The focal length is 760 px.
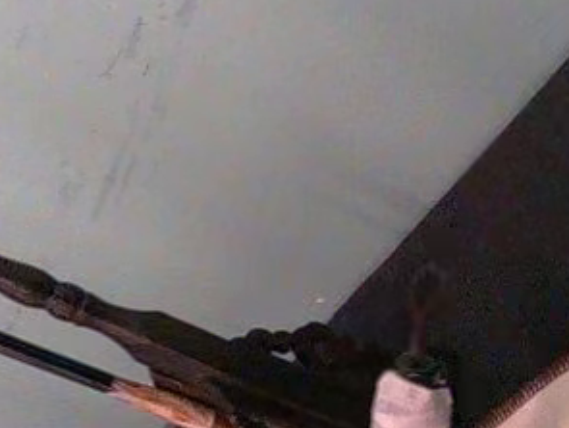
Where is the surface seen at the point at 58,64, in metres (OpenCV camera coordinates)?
(-0.111, -0.074, 0.385)

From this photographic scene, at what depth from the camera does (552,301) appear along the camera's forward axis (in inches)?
11.31

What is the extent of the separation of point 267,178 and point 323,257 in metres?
0.067

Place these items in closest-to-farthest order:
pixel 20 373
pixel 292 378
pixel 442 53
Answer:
pixel 292 378
pixel 442 53
pixel 20 373

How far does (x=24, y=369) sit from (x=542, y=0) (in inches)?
16.81

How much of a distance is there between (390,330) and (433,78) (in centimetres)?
13.3

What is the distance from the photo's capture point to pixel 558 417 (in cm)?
25.4

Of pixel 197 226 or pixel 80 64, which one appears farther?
pixel 197 226

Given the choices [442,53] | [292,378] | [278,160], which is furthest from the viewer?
[278,160]

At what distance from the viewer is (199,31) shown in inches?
14.43

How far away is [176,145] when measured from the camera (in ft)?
1.351

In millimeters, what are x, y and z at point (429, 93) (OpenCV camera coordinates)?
(73, -60, 378)

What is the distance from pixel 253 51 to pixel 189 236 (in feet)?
0.431

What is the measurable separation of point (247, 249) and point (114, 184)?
0.284 feet

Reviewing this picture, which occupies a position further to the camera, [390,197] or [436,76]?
[390,197]

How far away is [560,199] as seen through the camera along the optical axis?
309 mm

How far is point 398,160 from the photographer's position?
407 mm

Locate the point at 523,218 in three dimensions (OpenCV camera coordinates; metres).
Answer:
(0.105, 0.002, 0.329)

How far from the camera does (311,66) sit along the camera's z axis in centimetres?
37.4

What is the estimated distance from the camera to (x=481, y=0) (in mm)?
345

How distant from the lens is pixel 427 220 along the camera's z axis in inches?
16.31

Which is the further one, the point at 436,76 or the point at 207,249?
the point at 207,249

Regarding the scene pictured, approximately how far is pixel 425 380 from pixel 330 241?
320 millimetres
